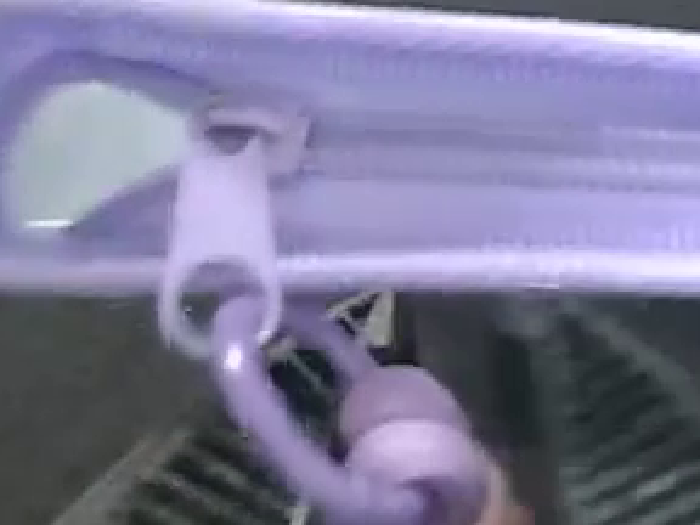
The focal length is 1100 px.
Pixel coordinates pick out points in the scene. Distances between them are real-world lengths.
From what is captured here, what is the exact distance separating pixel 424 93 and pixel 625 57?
2.1cm

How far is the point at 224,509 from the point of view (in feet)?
0.330

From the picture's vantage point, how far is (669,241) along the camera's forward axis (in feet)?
0.370

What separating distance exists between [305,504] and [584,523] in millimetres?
25

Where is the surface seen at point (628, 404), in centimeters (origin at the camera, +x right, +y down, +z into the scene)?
(2.7, 1.4, 10.7)

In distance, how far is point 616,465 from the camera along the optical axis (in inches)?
3.92

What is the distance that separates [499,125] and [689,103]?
0.020 metres

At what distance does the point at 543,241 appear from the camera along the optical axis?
0.376 feet

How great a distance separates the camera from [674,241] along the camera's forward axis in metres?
0.113

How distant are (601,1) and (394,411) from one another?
299 mm

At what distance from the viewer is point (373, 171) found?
11.6 cm

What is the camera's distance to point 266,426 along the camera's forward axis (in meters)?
0.102

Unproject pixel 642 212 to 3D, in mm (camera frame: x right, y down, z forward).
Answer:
(31, -5, 114)

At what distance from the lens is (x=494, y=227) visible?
116 mm

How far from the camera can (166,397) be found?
0.268 metres

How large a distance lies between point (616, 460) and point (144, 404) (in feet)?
0.595

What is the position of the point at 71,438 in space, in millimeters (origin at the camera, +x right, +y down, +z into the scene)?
(-61, 38, 262)
